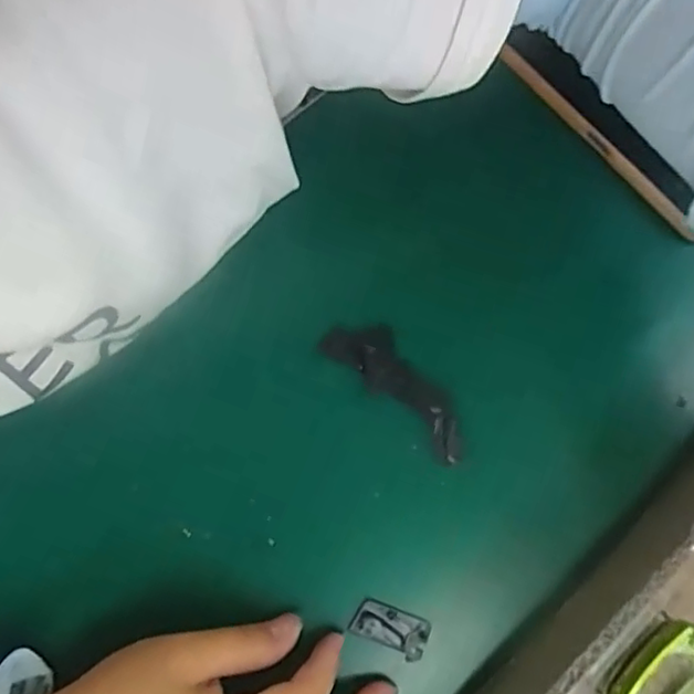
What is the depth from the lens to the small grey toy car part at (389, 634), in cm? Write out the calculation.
Edges: (356, 610), (426, 645)
True size across the view ≈ 3.5 cm
Size in pixels = √((426 − 356)² + (645 − 610)²) = 78 px
Focal length ≈ 690 px
Depth = focal length × true size ÷ size in pixels = 690 × 3.5 ÷ 78 = 31.0 cm
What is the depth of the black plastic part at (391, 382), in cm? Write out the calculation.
Edges: (323, 334), (459, 458)
True size across the view ≈ 9.0 cm
Size in pixels = √((459 − 323)² + (458 − 334)²) = 184 px
Depth = focal length × true size ÷ size in pixels = 690 × 9.0 ÷ 184 = 33.8 cm
